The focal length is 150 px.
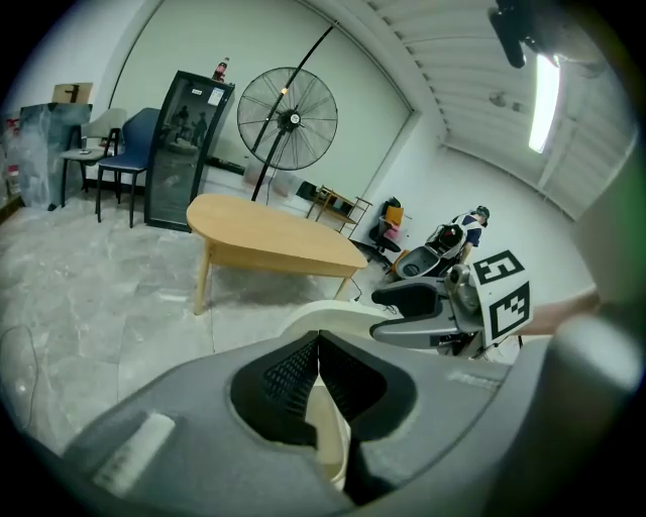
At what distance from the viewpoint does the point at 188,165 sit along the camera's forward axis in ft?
2.320

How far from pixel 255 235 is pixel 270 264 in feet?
0.414

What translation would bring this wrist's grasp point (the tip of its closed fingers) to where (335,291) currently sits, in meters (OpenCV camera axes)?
(0.143, 0.263, 1.234)

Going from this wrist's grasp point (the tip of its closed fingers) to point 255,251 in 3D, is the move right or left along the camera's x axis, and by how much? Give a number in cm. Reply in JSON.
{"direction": "left", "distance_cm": 21.9}

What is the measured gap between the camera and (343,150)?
1816 millimetres

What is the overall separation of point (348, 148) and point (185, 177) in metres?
1.936

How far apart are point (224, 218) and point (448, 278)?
67.7 centimetres

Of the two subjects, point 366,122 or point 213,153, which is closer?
point 213,153

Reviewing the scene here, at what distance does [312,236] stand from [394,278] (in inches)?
84.79

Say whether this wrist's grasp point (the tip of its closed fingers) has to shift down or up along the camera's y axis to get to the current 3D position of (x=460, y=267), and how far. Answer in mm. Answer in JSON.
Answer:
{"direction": "up", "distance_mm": 40}

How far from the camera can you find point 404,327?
5.72 inches

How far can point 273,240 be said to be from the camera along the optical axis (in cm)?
58.3

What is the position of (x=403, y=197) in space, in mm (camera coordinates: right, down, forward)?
(1596, -1114, 2563)

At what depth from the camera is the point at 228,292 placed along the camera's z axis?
79.6cm

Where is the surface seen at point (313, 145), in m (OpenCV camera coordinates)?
(-0.041, -0.860, 1.035)

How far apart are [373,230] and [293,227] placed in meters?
2.196

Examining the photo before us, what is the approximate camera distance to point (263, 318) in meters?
0.784

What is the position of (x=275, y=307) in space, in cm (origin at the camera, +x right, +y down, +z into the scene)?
(-26.6, 31.3, 88.3)

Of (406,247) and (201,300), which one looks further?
(406,247)

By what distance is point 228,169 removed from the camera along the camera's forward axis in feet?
4.596

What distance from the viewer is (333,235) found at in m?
1.061

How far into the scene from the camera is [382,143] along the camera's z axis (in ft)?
6.385

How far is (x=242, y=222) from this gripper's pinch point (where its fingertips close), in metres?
0.600

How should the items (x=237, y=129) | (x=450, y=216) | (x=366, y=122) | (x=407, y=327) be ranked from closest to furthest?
1. (x=407, y=327)
2. (x=237, y=129)
3. (x=366, y=122)
4. (x=450, y=216)

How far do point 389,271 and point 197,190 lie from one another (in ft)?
8.794

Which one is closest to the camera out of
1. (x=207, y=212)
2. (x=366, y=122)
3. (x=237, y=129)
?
(x=207, y=212)

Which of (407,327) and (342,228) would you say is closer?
(407,327)
